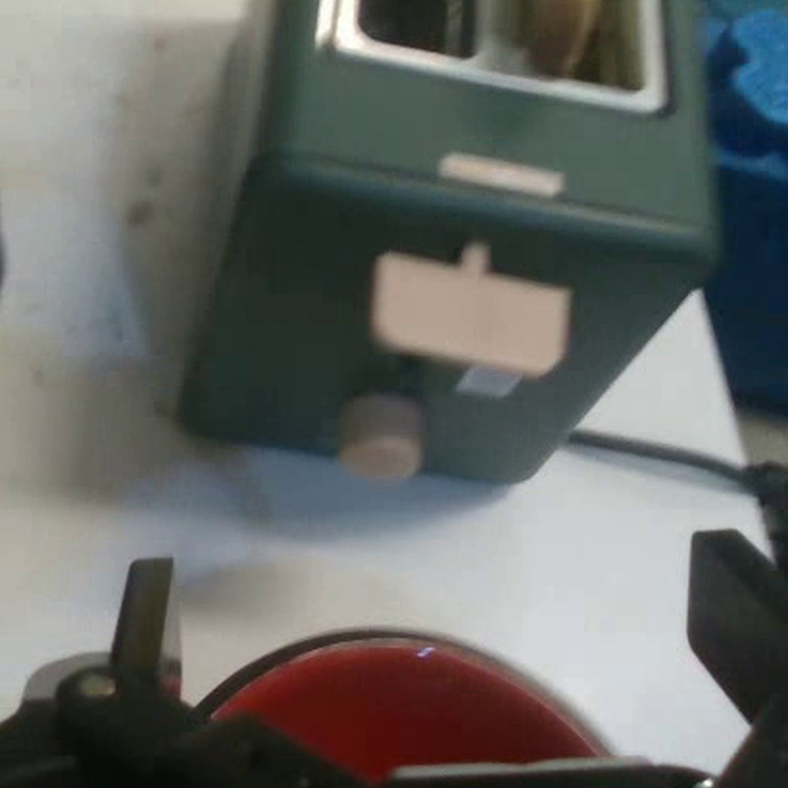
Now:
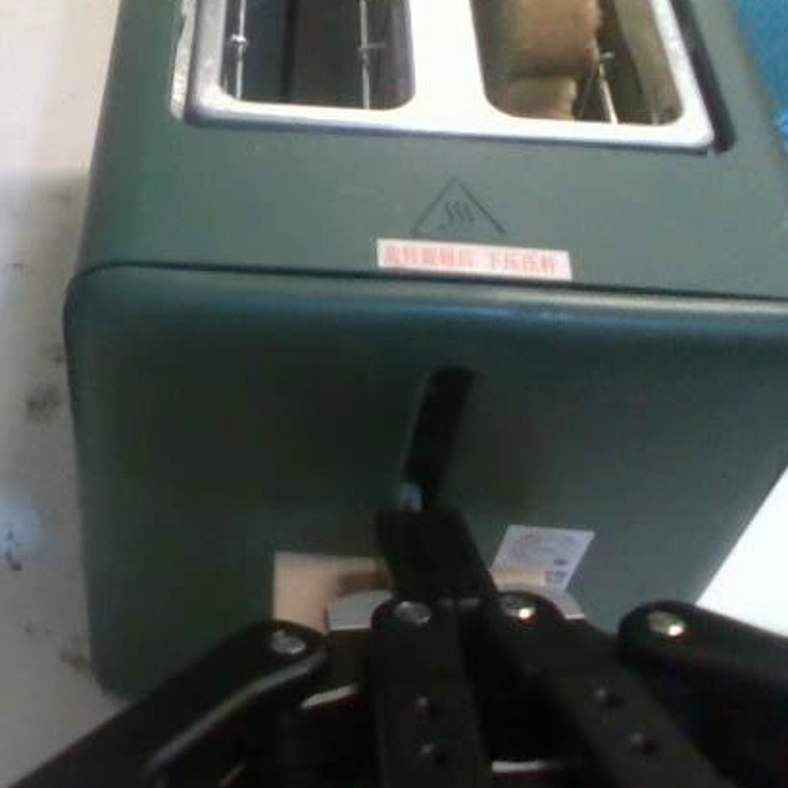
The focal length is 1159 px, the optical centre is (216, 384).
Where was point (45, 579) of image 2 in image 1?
[140, 348]
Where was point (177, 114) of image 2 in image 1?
[323, 47]
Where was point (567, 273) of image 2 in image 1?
[557, 190]
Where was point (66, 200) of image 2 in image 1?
[159, 48]
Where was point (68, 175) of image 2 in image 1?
[161, 25]
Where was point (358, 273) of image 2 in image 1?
[429, 177]
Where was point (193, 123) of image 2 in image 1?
[333, 56]
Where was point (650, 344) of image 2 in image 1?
[599, 241]
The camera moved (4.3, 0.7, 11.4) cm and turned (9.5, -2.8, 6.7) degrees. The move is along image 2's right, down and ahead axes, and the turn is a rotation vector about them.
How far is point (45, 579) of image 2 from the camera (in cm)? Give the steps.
Same point in image 1: (140, 348)
Lens distortion: small
Without the rotation = (140, 348) rotated by (-9.5, 2.8, -6.7) degrees = (204, 547)
Parallax in x = 204 - 45 = 159 px
Pixels from centre = 204 - 216 = -12 px
Depth = (focal length * move right - pixels from centre * move ahead) / parallax = (1159 * 4.3 - (-12) * 11.4) / 159 = (4983.7 - (-136.8)) / 159 = 5120.5 / 159 = 32.2 cm
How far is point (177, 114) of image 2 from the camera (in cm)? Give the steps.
Same point in image 1: (323, 47)
Lens distortion: small
Without the rotation = (323, 47) rotated by (-9.5, 2.8, -6.7) degrees = (348, 233)
Parallax in x = 348 - 177 = 171 px
Pixels from centre = 348 - 216 = 132 px
Depth = (focal length * move right - pixels from centre * move ahead) / parallax = (1159 * 4.3 - 132 * 11.4) / 171 = (4983.7 - 1504.8) / 171 = 3478.9 / 171 = 20.3 cm
